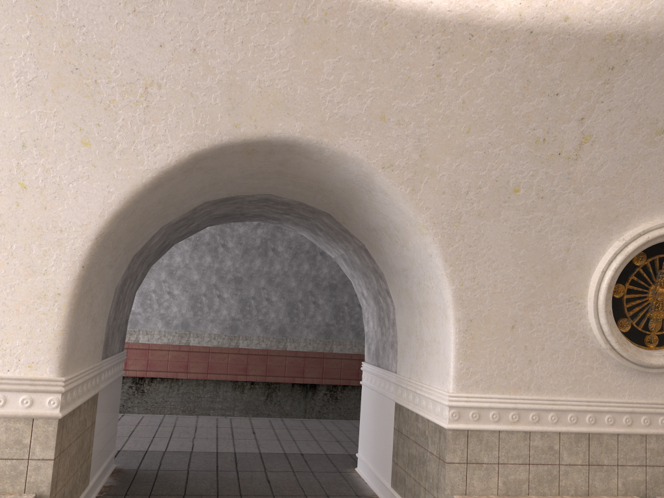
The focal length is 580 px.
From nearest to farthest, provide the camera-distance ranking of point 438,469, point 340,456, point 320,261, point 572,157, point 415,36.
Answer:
point 415,36, point 572,157, point 438,469, point 340,456, point 320,261

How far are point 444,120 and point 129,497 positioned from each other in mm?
4282

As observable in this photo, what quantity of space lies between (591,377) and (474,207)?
5.56ft

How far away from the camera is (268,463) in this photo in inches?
263

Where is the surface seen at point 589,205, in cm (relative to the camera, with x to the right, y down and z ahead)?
(187, -32, 419)

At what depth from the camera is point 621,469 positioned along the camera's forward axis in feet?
14.6

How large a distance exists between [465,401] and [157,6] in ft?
10.9

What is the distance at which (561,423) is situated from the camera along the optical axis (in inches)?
173

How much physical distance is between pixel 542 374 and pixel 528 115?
197cm

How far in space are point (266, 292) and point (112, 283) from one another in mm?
7205

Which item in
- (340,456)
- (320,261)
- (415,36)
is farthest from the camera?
(320,261)

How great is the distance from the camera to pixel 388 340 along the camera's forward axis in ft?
19.2

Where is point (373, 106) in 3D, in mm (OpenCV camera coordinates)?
(260, -901, 3625)

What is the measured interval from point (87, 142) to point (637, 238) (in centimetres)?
390

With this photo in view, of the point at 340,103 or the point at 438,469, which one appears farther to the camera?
the point at 438,469

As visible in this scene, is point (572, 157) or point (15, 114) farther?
point (572, 157)

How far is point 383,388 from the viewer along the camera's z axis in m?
5.89

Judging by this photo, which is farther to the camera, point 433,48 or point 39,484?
point 39,484

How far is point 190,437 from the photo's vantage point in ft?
25.5

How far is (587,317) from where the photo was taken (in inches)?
176

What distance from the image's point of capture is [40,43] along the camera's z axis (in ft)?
10.5

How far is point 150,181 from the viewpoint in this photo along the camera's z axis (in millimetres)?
3685

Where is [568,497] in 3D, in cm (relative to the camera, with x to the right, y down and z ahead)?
(178, 186, 432)
